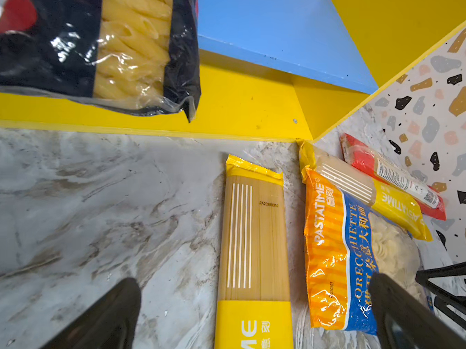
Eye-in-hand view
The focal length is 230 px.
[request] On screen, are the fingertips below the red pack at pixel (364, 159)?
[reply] Yes.
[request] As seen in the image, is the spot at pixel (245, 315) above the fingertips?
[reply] No.
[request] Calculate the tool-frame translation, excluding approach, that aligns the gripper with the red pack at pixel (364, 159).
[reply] Right by 0.212 metres / down by 0.110 metres.
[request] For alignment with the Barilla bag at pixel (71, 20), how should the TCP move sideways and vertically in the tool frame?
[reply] Left by 0.086 metres / up by 0.094 metres.
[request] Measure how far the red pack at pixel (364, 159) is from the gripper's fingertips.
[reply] Roughly 0.410 metres.
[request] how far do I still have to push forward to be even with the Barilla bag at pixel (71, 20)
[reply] Roughly 0.065 metres.
